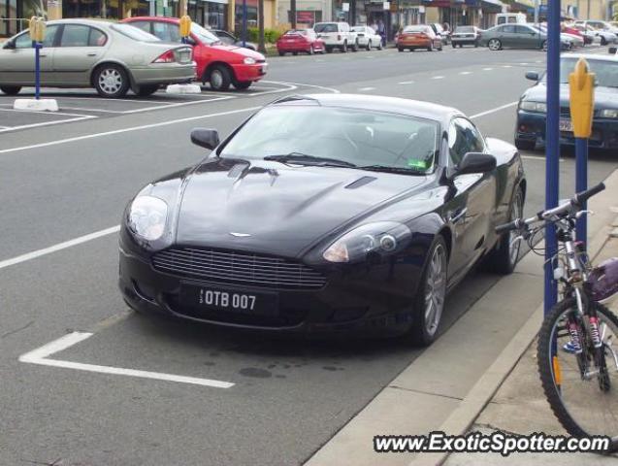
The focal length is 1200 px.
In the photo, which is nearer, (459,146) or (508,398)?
(508,398)

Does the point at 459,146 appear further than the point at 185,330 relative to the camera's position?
Yes

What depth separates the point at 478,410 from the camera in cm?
555

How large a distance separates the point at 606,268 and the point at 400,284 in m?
1.53

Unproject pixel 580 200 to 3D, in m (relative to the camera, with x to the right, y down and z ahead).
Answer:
(1.19, -0.14, 5.25)

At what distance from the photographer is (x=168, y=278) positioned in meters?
6.55

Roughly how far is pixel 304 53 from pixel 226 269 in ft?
174

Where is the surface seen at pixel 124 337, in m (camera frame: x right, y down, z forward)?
(-1.05, 0.59, 6.81)

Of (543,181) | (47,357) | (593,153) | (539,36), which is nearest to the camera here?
(47,357)

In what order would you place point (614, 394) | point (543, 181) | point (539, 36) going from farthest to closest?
point (539, 36) → point (543, 181) → point (614, 394)

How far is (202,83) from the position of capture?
2850cm

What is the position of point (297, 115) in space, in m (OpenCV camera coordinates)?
(-0.08, -0.81, 8.25)

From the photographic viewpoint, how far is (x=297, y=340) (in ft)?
22.5

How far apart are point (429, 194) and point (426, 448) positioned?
2.50 m

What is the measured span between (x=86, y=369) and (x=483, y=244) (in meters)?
3.28

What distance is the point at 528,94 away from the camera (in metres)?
17.6

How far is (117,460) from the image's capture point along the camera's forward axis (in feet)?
16.2

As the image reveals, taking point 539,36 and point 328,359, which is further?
point 539,36

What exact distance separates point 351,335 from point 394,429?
1.08 metres

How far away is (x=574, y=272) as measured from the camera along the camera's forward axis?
518 cm

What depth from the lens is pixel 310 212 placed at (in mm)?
6715

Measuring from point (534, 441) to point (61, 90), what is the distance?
22.8 m

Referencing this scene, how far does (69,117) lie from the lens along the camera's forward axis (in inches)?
787
